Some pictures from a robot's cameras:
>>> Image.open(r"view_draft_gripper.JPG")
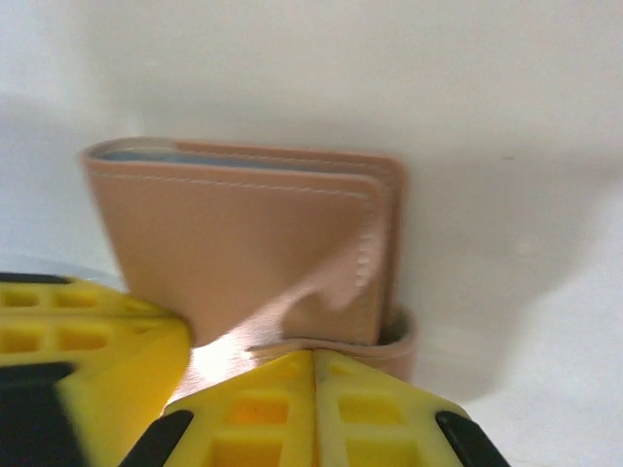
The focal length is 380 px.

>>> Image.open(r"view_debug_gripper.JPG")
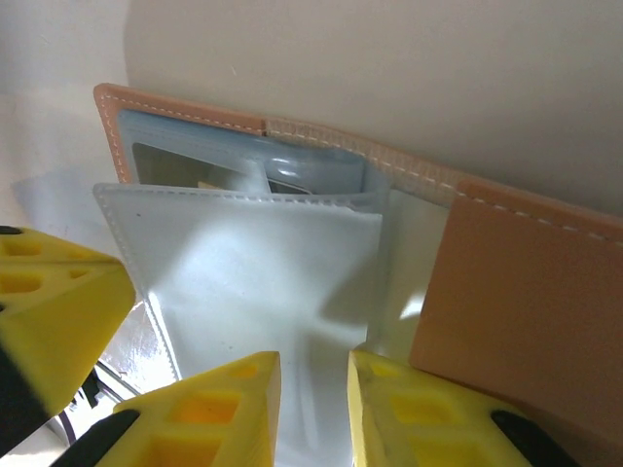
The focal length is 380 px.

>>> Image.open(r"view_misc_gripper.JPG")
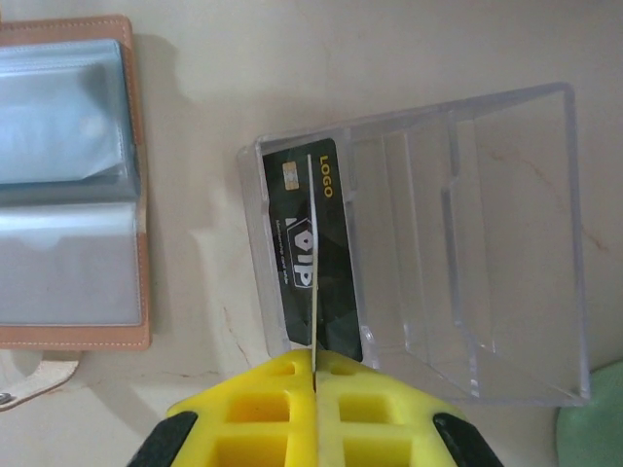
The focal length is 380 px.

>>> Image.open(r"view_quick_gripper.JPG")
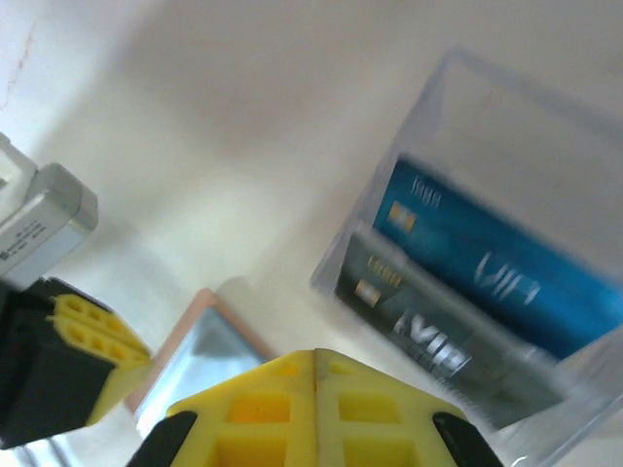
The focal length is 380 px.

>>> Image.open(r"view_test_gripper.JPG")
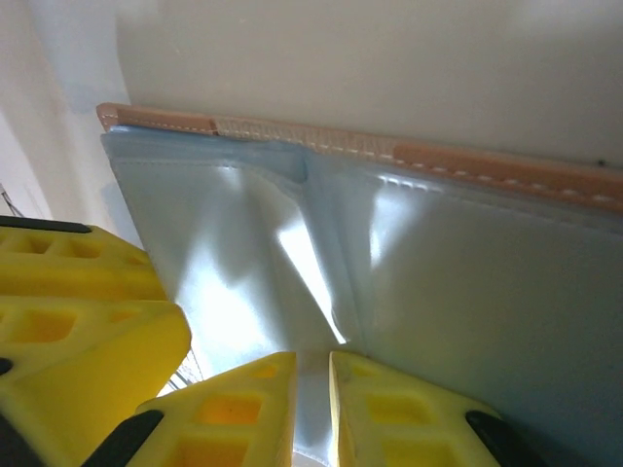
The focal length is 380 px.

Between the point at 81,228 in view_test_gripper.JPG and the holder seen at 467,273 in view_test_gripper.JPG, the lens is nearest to the holder seen at 467,273 in view_test_gripper.JPG.
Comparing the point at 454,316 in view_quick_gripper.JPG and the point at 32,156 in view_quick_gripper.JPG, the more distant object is the point at 32,156 in view_quick_gripper.JPG.
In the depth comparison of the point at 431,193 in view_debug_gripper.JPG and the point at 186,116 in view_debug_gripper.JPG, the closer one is the point at 431,193 in view_debug_gripper.JPG.
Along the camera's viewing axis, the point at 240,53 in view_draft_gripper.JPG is 8 cm out.
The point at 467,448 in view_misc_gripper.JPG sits 5 cm from the camera.
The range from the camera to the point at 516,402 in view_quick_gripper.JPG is 14 cm.
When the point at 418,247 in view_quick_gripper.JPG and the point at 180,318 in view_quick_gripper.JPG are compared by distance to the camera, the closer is the point at 418,247 in view_quick_gripper.JPG.
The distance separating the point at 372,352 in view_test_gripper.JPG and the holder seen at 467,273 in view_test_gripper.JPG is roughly 3 cm.
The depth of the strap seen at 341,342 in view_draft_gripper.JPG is 9 cm.
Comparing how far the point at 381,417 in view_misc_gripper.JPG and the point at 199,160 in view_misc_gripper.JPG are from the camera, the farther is the point at 199,160 in view_misc_gripper.JPG.
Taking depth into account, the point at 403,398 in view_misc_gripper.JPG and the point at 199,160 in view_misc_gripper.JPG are 15 cm apart.
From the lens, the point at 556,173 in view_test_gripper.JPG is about 4 cm away.
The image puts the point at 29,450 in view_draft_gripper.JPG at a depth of 7 cm.
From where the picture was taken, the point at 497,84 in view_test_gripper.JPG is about 4 cm away.
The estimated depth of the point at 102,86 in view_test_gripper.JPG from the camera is 12 cm.
